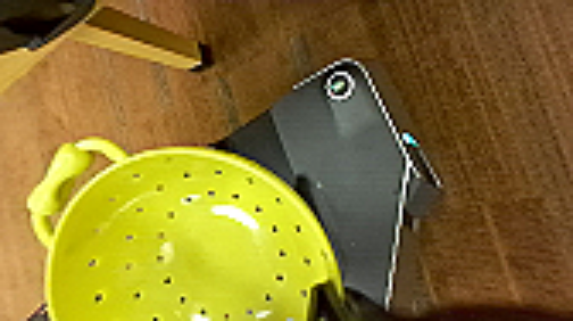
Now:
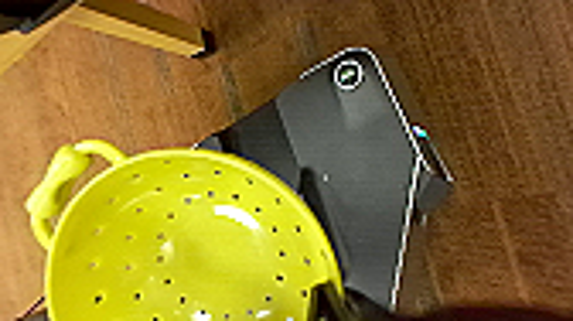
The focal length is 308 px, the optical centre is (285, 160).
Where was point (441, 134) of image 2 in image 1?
[431, 142]
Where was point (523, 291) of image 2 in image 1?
[516, 295]
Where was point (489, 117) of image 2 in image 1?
[477, 125]
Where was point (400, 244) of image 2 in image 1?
[393, 248]
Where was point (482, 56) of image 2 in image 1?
[468, 67]
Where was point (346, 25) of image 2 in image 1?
[337, 39]
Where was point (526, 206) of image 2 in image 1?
[515, 211]
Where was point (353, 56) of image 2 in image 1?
[344, 67]
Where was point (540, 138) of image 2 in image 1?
[526, 144]
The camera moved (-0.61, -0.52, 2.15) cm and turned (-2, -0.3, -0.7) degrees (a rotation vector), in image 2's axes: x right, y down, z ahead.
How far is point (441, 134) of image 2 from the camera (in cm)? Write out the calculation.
Match in image 1: (431, 142)
Lens distortion: small
With the camera's turn undone = (431, 142) rotated by (2, 0.3, 0.7) degrees = (434, 133)
Shift in x = 434 − 441 = -7 px, too small to triangulate
Depth ≈ 75.4 cm
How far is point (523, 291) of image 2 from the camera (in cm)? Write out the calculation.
Match in image 1: (516, 295)
Lens distortion: small
With the camera's turn undone = (516, 295) rotated by (2, 0.3, 0.7) degrees = (514, 286)
Shift in x = 514 − 523 = -9 px, too small to triangulate
Depth ≈ 70.4 cm
